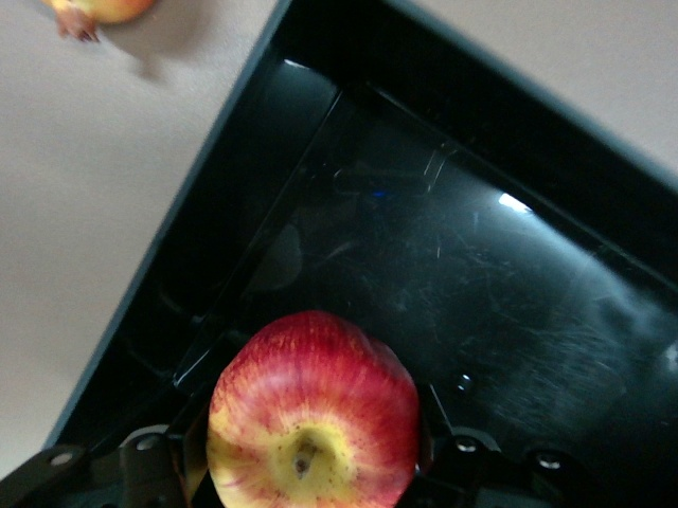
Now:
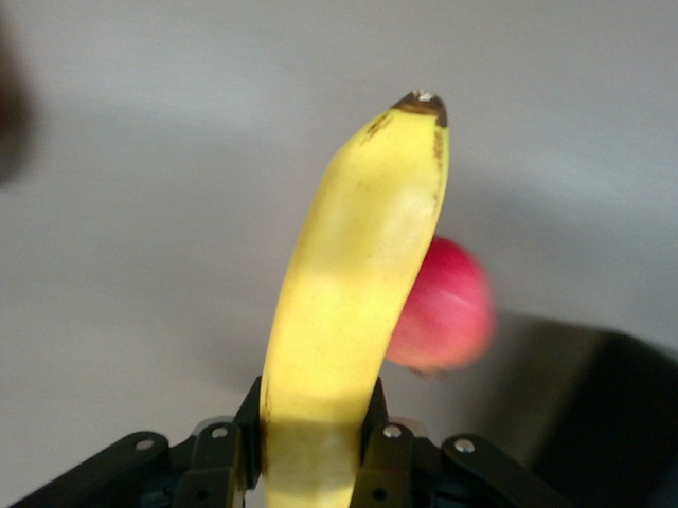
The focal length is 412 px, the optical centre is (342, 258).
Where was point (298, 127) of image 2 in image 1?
out of view
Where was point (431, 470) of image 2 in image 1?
on the gripper
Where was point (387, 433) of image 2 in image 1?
on the gripper
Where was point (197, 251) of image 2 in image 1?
out of view
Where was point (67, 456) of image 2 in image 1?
out of view
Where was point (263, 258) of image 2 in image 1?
out of view
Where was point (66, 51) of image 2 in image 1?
out of view
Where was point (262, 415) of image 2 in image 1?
on the gripper
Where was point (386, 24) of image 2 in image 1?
out of view
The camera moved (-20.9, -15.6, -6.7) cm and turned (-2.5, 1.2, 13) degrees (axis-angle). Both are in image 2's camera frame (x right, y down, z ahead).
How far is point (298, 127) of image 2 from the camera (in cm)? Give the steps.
Match in image 1: out of view, so can't triangulate
Depth ≈ 25.8 cm
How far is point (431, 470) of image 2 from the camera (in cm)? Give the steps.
Match in image 1: it moves with the camera, so can't triangulate
Depth ≈ 10.8 cm
